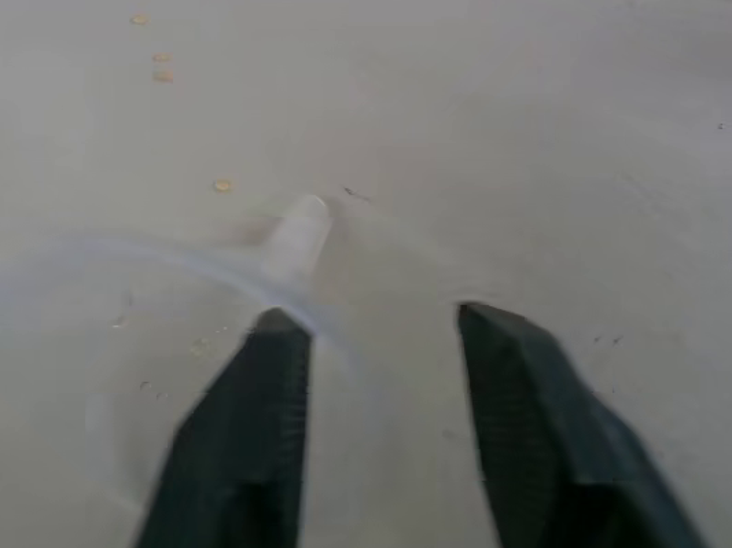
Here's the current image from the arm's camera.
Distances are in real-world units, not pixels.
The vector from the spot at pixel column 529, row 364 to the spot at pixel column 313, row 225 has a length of 8.5 cm.
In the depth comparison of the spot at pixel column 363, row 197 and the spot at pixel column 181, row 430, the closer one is the spot at pixel column 181, row 430.
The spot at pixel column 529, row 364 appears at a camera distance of 7.2 cm.
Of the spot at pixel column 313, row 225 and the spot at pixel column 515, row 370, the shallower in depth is the spot at pixel column 515, row 370.
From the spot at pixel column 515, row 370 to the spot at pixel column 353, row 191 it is 8.9 cm.
